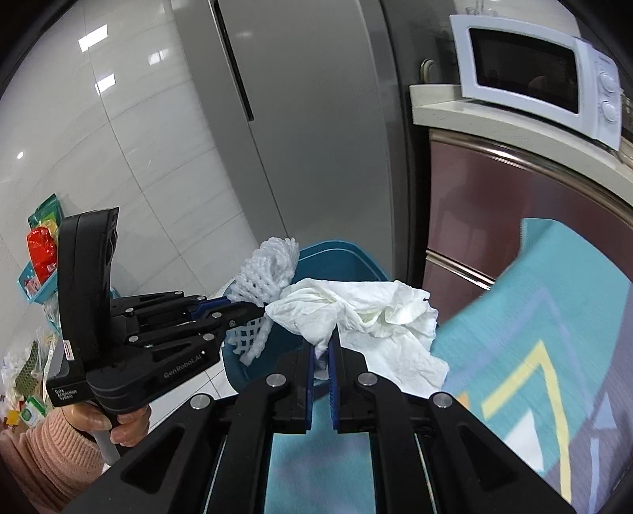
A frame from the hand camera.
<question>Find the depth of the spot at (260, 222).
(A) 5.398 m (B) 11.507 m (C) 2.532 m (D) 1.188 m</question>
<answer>D</answer>
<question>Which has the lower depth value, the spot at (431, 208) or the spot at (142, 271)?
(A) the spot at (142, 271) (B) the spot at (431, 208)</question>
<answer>B</answer>
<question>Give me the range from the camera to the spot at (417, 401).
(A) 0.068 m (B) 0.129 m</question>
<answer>A</answer>
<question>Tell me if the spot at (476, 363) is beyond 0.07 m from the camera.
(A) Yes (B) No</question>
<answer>A</answer>
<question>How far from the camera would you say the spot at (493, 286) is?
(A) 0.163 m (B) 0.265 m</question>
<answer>A</answer>
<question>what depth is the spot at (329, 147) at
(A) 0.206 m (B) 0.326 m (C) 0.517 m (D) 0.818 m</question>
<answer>C</answer>
